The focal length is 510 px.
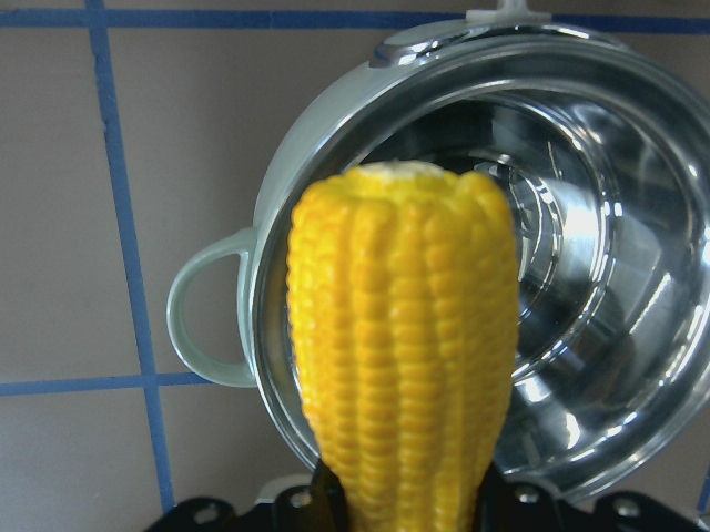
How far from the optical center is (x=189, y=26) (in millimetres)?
298

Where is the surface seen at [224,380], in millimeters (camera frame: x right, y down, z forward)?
(-65, 55, 246)

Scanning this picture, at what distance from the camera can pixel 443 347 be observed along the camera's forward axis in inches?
3.92

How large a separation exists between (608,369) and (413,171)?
9.51 inches

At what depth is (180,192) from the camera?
12.94 inches

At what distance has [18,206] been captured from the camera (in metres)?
0.319

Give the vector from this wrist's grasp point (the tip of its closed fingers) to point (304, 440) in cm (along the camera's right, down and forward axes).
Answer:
(-3.7, 2.3, 7.7)

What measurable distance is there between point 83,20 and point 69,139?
0.225 feet

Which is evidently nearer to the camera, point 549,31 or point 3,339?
point 549,31

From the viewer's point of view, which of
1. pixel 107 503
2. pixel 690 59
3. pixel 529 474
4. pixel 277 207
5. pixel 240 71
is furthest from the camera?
pixel 107 503

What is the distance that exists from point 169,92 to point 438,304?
0.891ft

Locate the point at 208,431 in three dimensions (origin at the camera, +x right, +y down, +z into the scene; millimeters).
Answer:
(-116, 128, 392)

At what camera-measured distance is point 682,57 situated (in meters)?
0.340

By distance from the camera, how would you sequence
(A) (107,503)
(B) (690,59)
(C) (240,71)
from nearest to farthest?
(C) (240,71) < (B) (690,59) < (A) (107,503)

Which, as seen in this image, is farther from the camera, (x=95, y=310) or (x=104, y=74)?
(x=95, y=310)

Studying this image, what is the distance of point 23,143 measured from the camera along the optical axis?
307 mm

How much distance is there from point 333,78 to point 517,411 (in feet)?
0.768

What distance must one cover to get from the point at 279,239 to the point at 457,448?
12.3 cm

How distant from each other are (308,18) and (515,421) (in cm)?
27.1

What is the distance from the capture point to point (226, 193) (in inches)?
13.10

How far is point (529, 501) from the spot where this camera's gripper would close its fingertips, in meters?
0.057

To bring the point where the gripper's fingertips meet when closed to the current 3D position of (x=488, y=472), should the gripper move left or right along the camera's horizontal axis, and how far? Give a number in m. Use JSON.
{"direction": "right", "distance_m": 0.019}

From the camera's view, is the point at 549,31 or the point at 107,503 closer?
the point at 549,31

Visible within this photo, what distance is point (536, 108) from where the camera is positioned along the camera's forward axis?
266 millimetres

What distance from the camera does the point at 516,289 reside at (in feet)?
0.367

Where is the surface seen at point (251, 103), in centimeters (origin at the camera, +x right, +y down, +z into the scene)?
(-6.7, -10.0, 31.6)

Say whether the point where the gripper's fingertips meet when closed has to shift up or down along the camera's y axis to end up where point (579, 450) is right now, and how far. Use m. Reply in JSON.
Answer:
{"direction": "down", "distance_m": 0.044}
